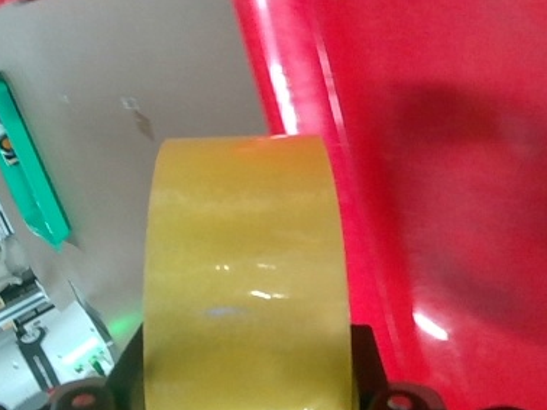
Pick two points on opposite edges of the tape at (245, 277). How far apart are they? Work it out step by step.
Real size ≈ 4.8 cm
Opposite edges: (145, 315), (348, 315)
Apparent size = 348 − 145 = 203 px
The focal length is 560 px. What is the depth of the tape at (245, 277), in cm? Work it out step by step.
Depth = focal length × real size ÷ apparent size = 560 × 4.8 ÷ 203 = 13.2 cm
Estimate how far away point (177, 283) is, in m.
0.133
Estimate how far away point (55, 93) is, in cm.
69.5
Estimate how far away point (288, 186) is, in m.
0.146
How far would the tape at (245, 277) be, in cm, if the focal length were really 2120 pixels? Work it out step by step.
Depth = focal length × real size ÷ apparent size = 2120 × 4.8 ÷ 203 = 50.1 cm
